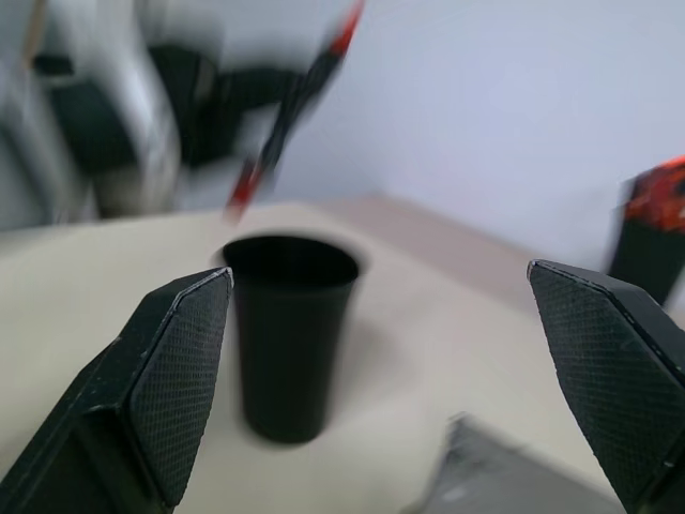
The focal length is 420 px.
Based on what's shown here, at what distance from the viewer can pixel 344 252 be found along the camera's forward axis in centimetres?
25.2

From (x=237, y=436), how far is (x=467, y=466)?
13.8cm

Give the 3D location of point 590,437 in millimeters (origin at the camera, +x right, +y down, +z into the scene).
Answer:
(46, 33, 76)

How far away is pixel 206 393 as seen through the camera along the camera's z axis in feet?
0.266

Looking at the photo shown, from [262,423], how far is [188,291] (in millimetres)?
196

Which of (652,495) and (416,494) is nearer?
(652,495)

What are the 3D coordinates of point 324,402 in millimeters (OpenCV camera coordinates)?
(-8, 90, 261)

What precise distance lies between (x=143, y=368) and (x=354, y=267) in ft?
0.615

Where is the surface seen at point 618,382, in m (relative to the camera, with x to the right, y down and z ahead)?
(0.045, 0.020, 0.068)

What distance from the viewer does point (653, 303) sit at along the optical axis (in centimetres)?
7.0

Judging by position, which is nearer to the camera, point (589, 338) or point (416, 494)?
point (589, 338)

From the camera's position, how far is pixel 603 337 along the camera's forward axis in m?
0.072

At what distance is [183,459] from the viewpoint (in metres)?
0.070

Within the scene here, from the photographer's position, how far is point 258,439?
25.9 centimetres

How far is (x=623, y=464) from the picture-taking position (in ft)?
0.218

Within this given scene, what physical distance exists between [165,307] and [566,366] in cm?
7.7

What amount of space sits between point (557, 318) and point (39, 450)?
0.091 meters

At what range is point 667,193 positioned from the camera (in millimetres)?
398

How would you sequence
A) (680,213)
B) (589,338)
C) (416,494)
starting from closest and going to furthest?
1. (589,338)
2. (416,494)
3. (680,213)

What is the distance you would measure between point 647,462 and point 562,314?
30 mm

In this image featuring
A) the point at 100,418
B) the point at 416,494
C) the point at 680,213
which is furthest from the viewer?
the point at 680,213

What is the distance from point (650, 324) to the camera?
0.213 feet

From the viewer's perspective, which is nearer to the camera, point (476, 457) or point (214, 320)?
point (214, 320)
